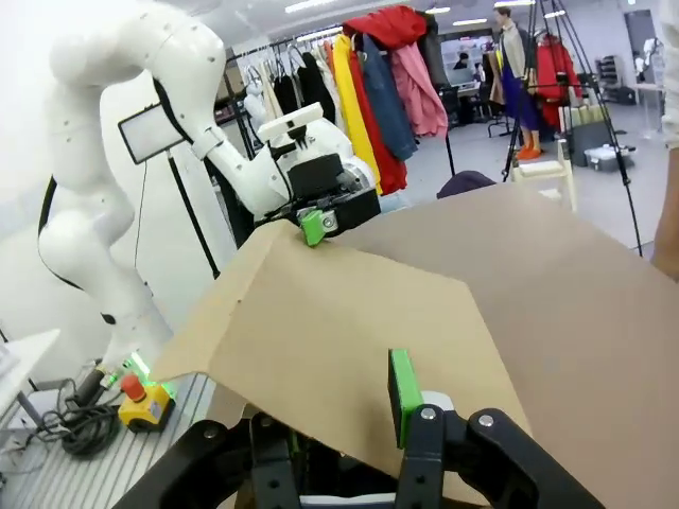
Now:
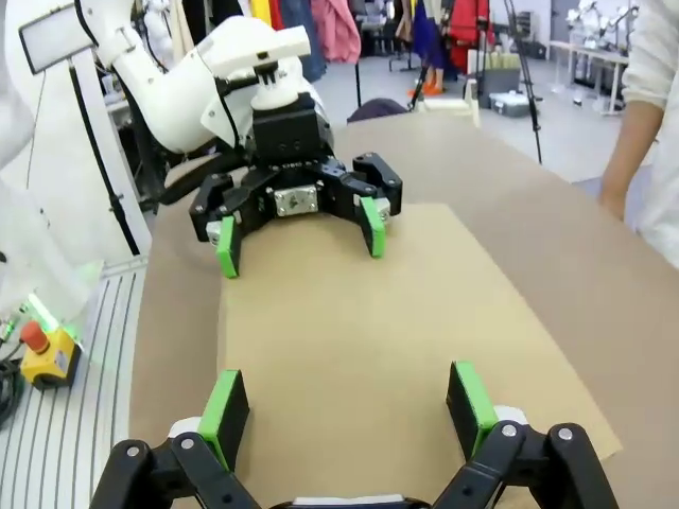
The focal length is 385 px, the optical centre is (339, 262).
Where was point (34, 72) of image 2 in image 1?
[136, 162]
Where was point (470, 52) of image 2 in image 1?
[560, 109]
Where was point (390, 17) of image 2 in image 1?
[483, 81]
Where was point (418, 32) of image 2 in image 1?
[508, 94]
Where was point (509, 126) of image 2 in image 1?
[604, 183]
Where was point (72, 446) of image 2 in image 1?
hidden
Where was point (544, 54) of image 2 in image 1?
[634, 99]
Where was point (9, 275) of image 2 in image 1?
[115, 335]
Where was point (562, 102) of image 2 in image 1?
[655, 148]
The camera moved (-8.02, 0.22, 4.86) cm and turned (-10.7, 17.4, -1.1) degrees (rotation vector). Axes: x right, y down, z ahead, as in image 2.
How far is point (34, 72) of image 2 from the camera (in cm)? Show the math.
Same point in image 1: (136, 162)
Lens distortion: too large to triangulate
Estimated depth ≈ 53.8 cm
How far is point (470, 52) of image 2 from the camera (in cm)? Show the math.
Same point in image 1: (560, 109)
Lens distortion: too large to triangulate
Estimated depth ≈ 325.5 cm
